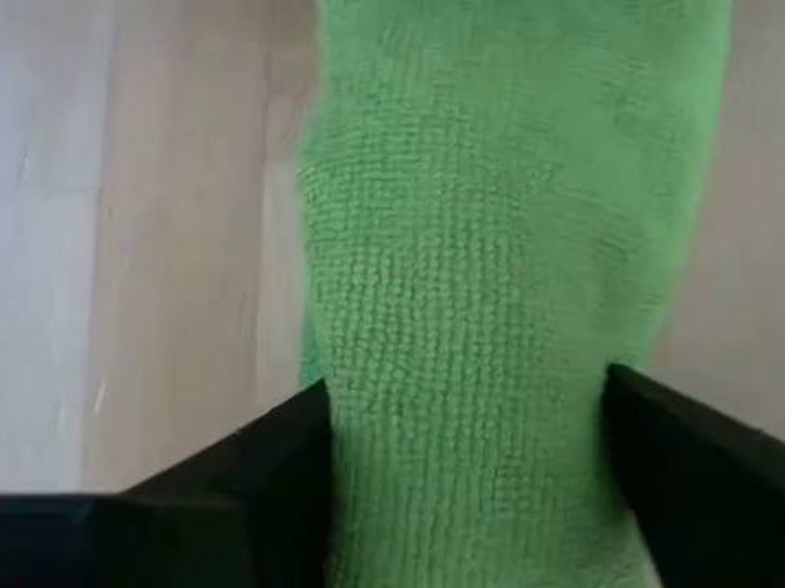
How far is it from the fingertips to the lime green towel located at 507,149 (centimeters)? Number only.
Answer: 4.8
